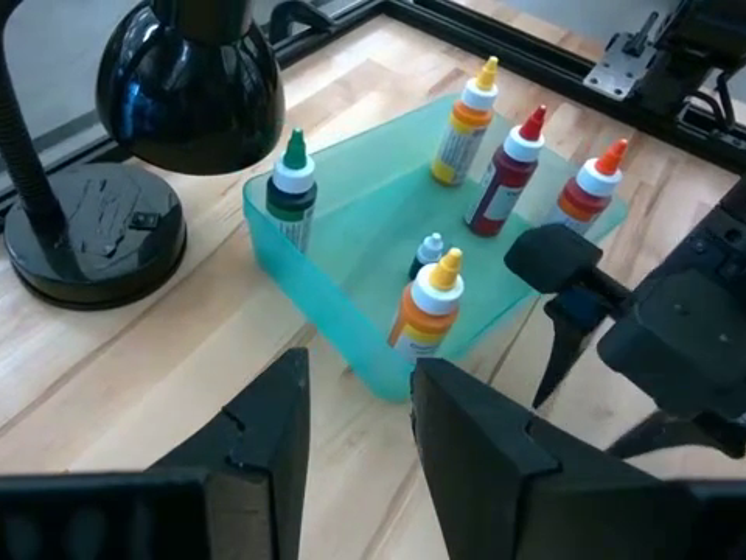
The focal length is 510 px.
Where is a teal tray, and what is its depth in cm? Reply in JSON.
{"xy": [384, 204], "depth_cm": 45.3}
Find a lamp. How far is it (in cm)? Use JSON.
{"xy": [187, 86], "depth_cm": 29.3}
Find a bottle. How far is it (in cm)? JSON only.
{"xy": [512, 168], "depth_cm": 39.2}
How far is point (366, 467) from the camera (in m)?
0.310
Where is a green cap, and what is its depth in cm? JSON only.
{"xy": [294, 157], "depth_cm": 32.8}
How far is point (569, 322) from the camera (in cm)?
28.8
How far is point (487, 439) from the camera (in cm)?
6.9
